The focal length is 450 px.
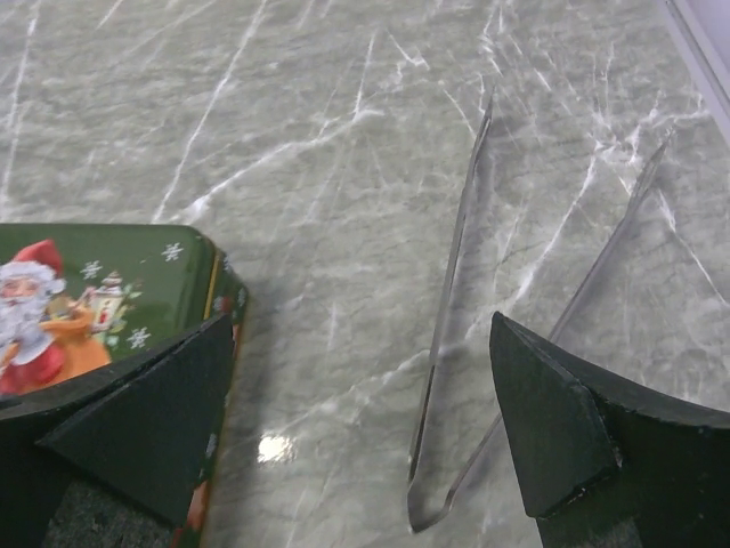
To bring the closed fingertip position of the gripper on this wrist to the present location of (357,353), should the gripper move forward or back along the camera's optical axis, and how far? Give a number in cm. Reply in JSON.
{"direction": "forward", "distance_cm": 10.6}

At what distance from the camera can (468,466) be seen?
0.225 metres

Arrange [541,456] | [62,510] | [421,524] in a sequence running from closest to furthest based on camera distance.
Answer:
[62,510] → [541,456] → [421,524]

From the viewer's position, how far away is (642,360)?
243 mm

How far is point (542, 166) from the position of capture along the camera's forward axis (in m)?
0.307

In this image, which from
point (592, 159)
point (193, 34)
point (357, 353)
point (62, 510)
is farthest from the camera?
point (193, 34)

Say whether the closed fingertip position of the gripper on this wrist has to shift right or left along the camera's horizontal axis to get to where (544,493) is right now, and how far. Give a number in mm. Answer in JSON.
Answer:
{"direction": "right", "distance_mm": 44}

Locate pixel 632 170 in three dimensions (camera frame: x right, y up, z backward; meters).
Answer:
(0.175, 0.068, -0.301)

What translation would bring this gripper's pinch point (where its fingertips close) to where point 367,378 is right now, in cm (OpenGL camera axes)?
(0.2, -4.1, -9.9)

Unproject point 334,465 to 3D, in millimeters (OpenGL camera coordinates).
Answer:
(-20, -99, -229)

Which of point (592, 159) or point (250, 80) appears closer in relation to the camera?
point (592, 159)

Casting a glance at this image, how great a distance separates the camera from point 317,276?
0.917 ft

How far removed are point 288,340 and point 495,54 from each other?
281 mm

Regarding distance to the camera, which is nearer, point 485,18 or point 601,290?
point 601,290

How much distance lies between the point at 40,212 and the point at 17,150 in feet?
0.239

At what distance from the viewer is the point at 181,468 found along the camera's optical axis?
114mm

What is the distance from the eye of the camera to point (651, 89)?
33.3cm

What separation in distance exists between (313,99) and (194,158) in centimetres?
10.1

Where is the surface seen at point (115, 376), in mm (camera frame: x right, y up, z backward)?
(-54, -22, -93)

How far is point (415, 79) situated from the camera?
1.158ft

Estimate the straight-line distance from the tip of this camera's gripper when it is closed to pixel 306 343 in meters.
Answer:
0.118

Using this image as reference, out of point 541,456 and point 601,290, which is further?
point 601,290

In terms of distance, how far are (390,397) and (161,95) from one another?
306mm

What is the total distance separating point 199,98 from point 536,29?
285 millimetres

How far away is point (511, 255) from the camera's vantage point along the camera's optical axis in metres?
0.277

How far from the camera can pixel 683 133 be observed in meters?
0.313

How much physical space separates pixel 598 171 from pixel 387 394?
206 millimetres
